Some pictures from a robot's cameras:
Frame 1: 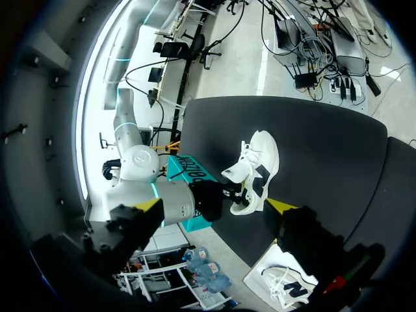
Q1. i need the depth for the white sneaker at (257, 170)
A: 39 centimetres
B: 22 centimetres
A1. A: 39 centimetres

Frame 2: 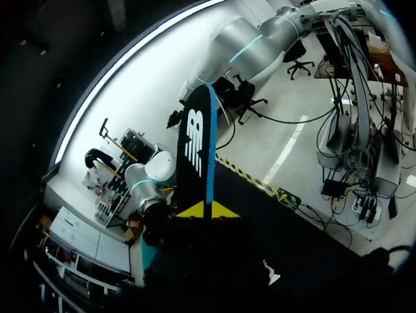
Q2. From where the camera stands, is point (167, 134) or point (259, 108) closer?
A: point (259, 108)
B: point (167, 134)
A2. A: point (259, 108)

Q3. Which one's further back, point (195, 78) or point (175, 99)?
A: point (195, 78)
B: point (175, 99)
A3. B: point (175, 99)

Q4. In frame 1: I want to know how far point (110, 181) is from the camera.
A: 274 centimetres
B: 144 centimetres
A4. A: 274 centimetres

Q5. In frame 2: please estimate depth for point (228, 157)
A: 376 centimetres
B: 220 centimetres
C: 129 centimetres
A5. B: 220 centimetres

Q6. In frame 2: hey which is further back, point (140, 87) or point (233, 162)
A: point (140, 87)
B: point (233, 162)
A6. A: point (140, 87)

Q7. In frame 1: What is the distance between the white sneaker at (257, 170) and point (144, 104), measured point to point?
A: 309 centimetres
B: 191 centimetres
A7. A: 309 centimetres

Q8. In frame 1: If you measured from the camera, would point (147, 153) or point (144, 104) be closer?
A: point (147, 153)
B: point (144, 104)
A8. A: point (147, 153)

